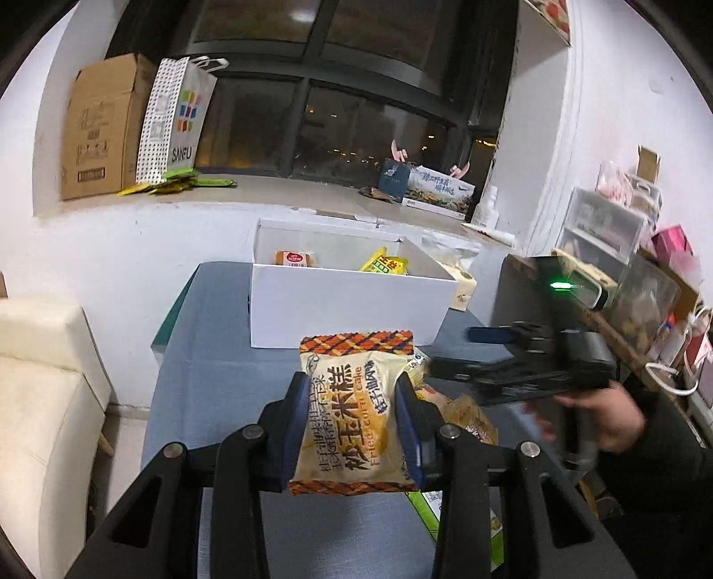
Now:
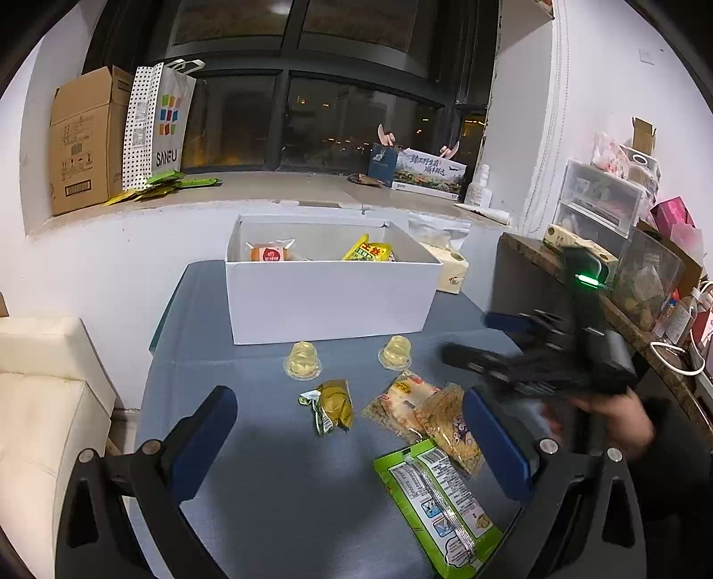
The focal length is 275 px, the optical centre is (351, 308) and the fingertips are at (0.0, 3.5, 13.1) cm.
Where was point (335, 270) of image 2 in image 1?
[356, 280]
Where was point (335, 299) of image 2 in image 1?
[357, 309]
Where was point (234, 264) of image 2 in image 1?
[261, 266]
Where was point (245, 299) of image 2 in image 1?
[269, 302]
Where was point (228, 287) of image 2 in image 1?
[252, 289]
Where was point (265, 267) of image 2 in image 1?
[291, 272]
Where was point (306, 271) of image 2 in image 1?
[329, 278]
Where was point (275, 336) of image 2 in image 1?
[292, 341]
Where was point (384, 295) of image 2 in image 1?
[402, 308]
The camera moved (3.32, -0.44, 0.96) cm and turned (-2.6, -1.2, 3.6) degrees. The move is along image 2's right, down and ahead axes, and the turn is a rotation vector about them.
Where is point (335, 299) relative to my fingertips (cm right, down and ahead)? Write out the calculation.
Match in image 1: (357, 309)
Lens distortion: small
With the camera's turn undone = (357, 309) rotated by (2.6, 1.2, -3.6) degrees = (362, 296)
Parallax in x = 362 − 335 = 27 px
Pixels from centre = 362 − 351 = 11 px
Depth = (focal length × move right − pixels from centre × move ahead) / parallax = (275 × 3.32 − 11 × 0.96) / 27 = (913 − 10.56) / 27 = 902.44 / 27 = 33.4 cm
Right of the camera = (x − centre x) × depth / focal length = (335 − 351) × 33.4 / 275 = -1.9 cm
Down from the camera = (y − centre y) × depth / focal length = (299 − 308) × 33.4 / 275 = -1.1 cm
From the fingertips = (right, down, depth) − fingertips = (-1.9, -1.1, 33.4) − (0.0, 3.5, 13.1) = (-1.9, -4.6, 20.3) cm
Would the fingertips close on that exact spot? no
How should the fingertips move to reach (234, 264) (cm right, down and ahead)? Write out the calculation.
Match in image 1: (261, 266)
Lens distortion: too large to triangulate
Depth by eye ≈ 27.5 cm
Right of the camera ≈ -12.7 cm
Down from the camera ≈ -4.7 cm
From the fingertips = (right, down, depth) − fingertips = (-12.7, -4.7, 27.5) − (0.0, 3.5, 13.1) = (-12.7, -8.2, 14.4) cm
Would the fingertips close on that exact spot? no
